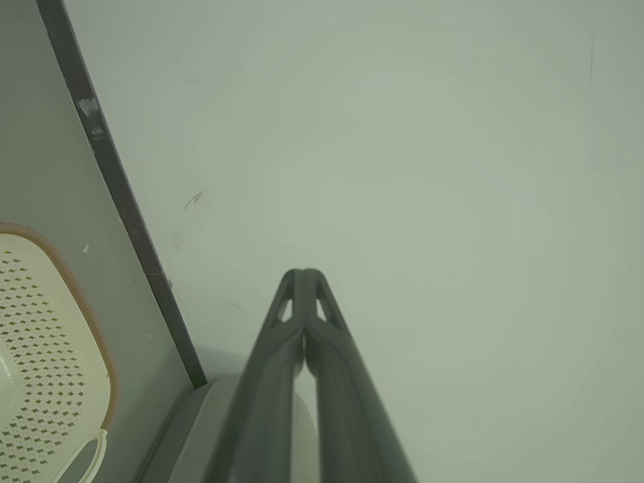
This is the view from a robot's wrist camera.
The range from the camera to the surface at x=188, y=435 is 64.6 centimeters.
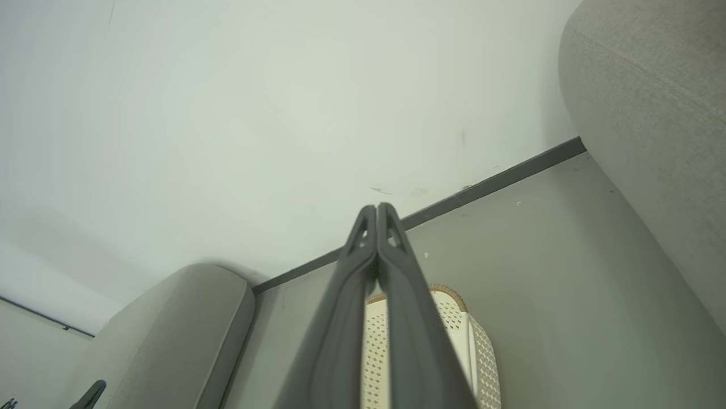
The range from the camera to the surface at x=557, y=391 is 37.9 centimeters.
